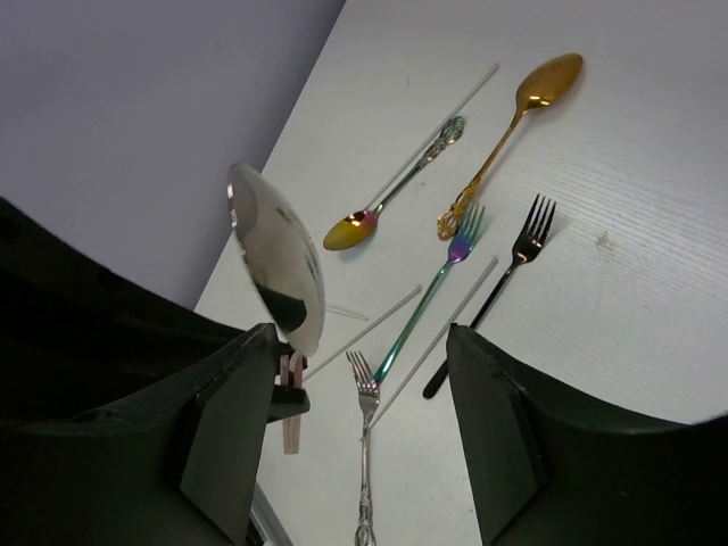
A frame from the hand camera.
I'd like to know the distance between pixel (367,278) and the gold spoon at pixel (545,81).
approximately 26.0 cm

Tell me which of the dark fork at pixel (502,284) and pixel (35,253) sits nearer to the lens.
pixel (35,253)

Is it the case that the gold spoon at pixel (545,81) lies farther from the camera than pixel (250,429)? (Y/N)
Y

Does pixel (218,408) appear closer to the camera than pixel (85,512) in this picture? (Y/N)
N

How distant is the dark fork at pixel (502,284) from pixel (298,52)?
approximately 48.8 cm

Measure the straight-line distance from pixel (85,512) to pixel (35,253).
approximately 10.8 cm

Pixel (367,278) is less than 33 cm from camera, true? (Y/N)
N

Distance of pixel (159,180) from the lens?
approximately 63.6 cm

